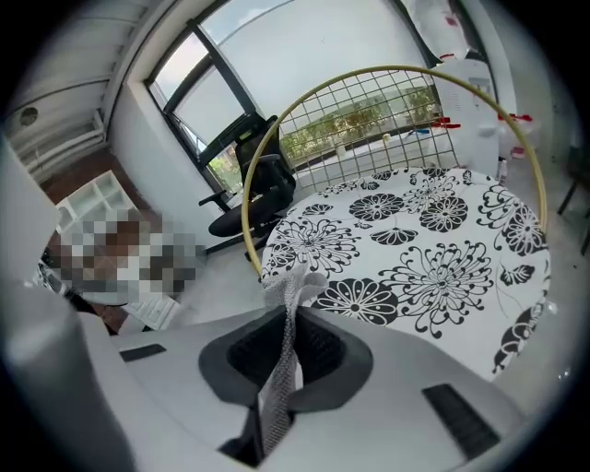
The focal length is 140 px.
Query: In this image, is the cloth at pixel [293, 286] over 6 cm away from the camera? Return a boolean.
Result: true
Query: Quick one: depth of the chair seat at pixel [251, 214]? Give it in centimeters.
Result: 63.9 cm
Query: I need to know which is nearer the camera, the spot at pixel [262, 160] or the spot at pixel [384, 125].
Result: the spot at pixel [262, 160]
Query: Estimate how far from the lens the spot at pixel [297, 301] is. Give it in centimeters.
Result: 10.2 cm
